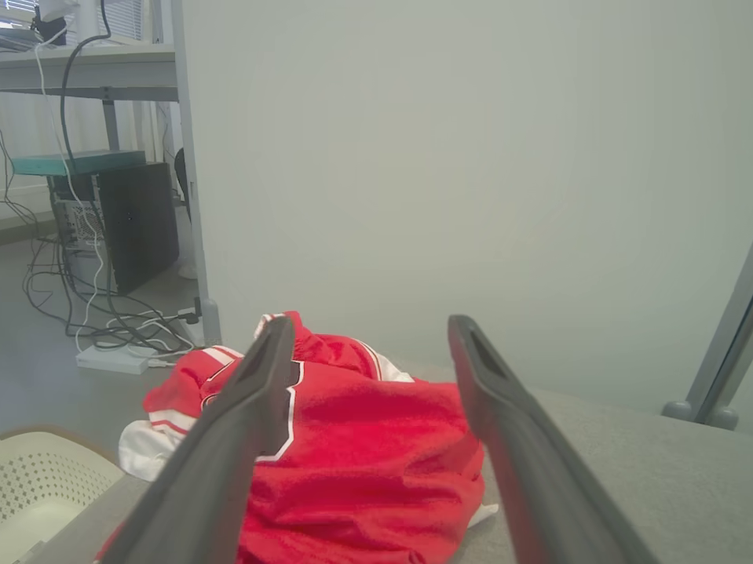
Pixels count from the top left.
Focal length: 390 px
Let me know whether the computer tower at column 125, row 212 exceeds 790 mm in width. No.
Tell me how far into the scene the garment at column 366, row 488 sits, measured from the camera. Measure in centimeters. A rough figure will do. About 20 cm.
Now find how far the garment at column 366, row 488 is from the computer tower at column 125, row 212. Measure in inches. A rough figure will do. About 64 in.
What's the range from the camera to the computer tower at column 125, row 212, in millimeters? About 1440 mm.
